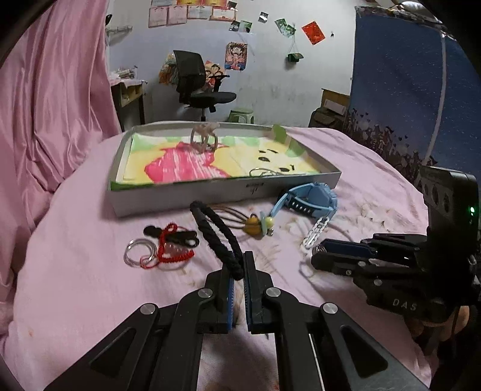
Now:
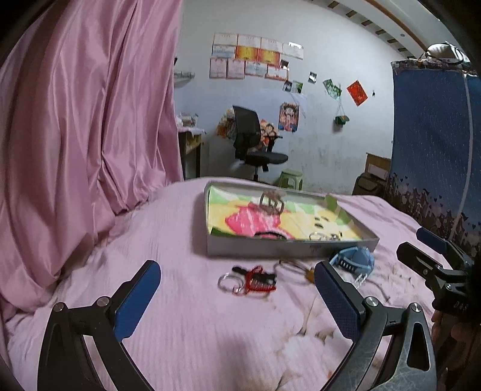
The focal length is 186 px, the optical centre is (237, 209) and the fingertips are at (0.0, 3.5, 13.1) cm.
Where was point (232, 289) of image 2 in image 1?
[139, 261]
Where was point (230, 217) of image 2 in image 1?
[152, 164]
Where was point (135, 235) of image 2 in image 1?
[50, 211]
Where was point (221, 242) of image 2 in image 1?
[124, 198]
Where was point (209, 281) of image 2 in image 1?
[114, 253]
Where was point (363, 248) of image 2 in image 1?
[321, 184]
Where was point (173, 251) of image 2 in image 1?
[78, 219]
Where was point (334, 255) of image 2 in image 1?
[283, 194]
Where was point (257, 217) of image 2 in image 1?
[185, 157]
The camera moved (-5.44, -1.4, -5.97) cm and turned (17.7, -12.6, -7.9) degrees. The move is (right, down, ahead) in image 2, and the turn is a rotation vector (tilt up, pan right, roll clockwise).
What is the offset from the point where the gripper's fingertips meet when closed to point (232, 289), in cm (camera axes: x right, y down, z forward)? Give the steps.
Same point in image 1: (139, 261)
Lens distortion: too large to triangulate
Depth ≈ 19.2 cm
Right of the camera ≈ -0.6 cm
Down from the camera ≈ 8.9 cm
Offset = (right, down, depth) - fingertips = (-0.6, 8.9, 19.2) - (0.0, 3.5, 13.1) = (-0.6, 5.4, 6.1) cm
Would closing now pinch that exact spot? no
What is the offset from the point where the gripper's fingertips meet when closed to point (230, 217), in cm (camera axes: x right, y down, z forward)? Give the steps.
Same point in image 1: (152, 164)
Lens distortion: too large to triangulate
Depth ≈ 36.1 cm
Right of the camera = (x - centre x) × depth / focal length = (230 - 237) × 36.1 / 186 = -1.4 cm
Down from the camera = (y - centre y) × depth / focal length = (217 - 209) × 36.1 / 186 = 1.6 cm
Offset = (right, down, depth) - fingertips = (-1.4, 1.6, 36.1) - (0.0, 3.5, 13.1) = (-1.4, -1.9, 23.0) cm
Would closing now pinch that exact spot? no
